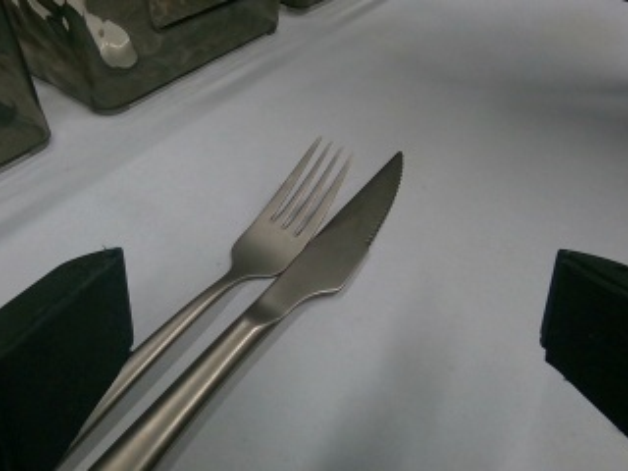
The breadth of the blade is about 1.9 cm.
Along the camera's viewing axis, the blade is 15.7 cm out.
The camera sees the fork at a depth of 17.2 cm.
